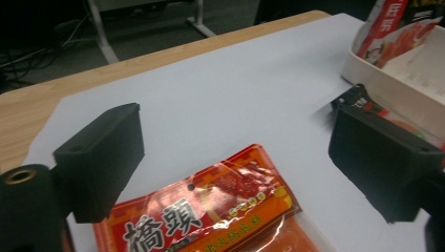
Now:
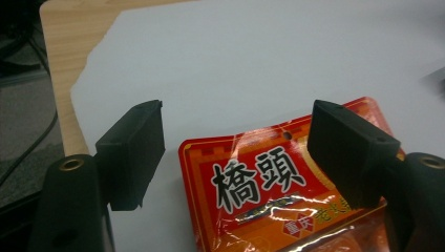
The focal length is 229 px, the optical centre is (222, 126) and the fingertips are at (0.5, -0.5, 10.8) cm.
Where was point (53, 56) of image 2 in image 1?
[2, 146]
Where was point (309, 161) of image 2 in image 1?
[207, 205]
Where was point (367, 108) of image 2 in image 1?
[256, 153]
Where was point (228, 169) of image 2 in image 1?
[139, 224]
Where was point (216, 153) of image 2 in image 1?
[129, 214]
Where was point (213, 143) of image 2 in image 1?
[126, 206]
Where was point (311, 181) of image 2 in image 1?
[206, 222]
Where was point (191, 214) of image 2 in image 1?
out of view
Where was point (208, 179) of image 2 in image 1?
[120, 236]
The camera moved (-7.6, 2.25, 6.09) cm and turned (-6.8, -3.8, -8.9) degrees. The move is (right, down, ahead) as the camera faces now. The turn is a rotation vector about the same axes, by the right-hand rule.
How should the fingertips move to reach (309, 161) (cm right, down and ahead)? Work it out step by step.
Match in image 1: (207, 205)
Lens distortion: small
With the camera's turn undone = (207, 205) rotated by (6.8, 3.8, 8.9) degrees = (213, 174)
Shift in x = 213 − 309 = -96 px
Pixels from centre = 213 − 222 = -9 px
Depth = (focal length × move right − pixels from centre × move ahead) ÷ shift = (229 × (-7.6) − (-9) × 6.09) ÷ (-96) = (-1740.4 − (-54.81)) ÷ (-96) = -1685.59 ÷ (-96) = 17.6 cm
Right of the camera = (x − centre x) × depth ÷ focal length = (309 − 222) × 17.6 ÷ 229 = 6.7 cm
Down from the camera = (y − centre y) × depth ÷ focal length = (161 − 126) × 17.6 ÷ 229 = 2.7 cm
From the fingertips = (right, down, depth) − fingertips = (6.7, 2.7, 17.6) − (0.5, -0.5, 10.8) = (6.2, 3.2, 6.8) cm
Between the fingers? no
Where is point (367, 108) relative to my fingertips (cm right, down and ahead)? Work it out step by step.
Match in image 1: (256, 153)
Lens distortion: small
With the camera's turn undone = (256, 153) rotated by (6.8, 3.8, 8.9) degrees = (269, 132)
Shift in x = 269 − 367 = -98 px
Pixels from centre = 269 − 222 = 47 px
Depth = (focal length × move right − pixels from centre × move ahead) ÷ shift = (229 × (-7.6) − 47 × 6.09) ÷ (-98) = (-1740.4 − 286.23) ÷ (-98) = -2026.63 ÷ (-98) = 20.7 cm
Right of the camera ≈ 13.3 cm
Down from the camera ≈ -1.6 cm
From the fingertips = (right, down, depth) − fingertips = (13.3, -1.6, 20.7) − (0.5, -0.5, 10.8) = (12.8, -1.1, 9.9) cm
Between the fingers? no
